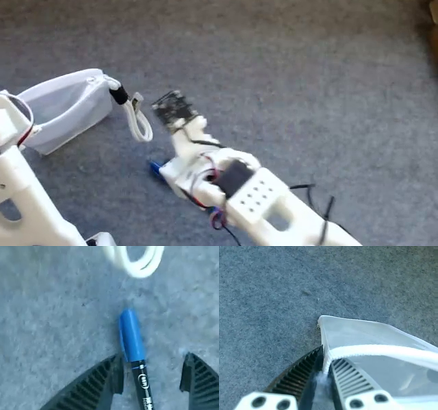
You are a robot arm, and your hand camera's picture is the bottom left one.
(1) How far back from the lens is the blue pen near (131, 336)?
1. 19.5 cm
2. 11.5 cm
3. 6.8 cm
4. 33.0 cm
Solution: 1.
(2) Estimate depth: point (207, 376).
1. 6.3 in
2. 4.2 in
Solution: 2.
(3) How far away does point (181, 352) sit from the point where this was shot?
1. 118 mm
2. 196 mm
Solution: 2.
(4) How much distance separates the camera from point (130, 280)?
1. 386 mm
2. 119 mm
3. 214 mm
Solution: 3.
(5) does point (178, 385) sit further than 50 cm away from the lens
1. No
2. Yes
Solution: 1.
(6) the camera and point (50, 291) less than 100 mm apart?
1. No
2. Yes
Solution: 1.
